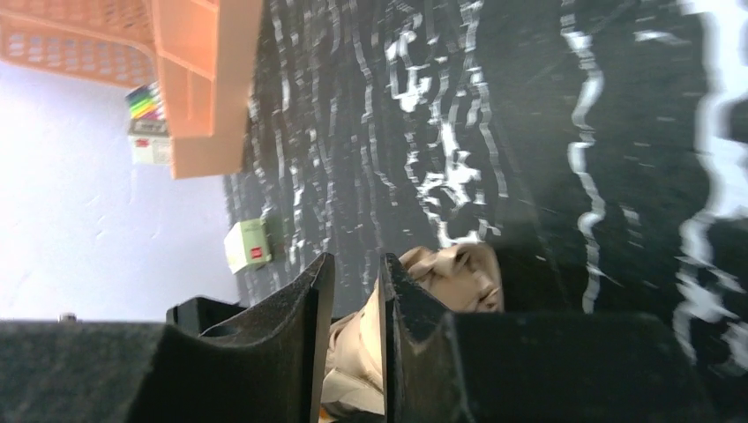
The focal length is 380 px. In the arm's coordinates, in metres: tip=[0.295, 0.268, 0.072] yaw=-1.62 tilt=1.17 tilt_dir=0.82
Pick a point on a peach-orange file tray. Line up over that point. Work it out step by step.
Peach-orange file tray: at (206, 65)
Going straight down, the gripper lands at: (466, 238)
Gap right in the picture ≈ -0.363 m
Gap up in the picture ≈ 0.115 m
Picture right, in the arm's axes = (cos(yaw), sin(yaw)) = (cos(-1.62), sin(-1.62)) = (-0.049, -0.999)
Picture up, in the arm's axes = (-sin(yaw), cos(yaw)) = (0.999, -0.049)
Move = gap right · picture right + gap up · picture up = -0.363 · (-0.049, -0.999) + 0.115 · (0.999, -0.049) = (0.133, 0.357) m
Target = tip + move = (0.295, 0.268) + (0.133, 0.357) = (0.428, 0.625) m
Length of the move = √(0.133² + 0.357²) = 0.381 m
Already lined up (within 0.02 m)? 0.381 ≥ 0.02, so no
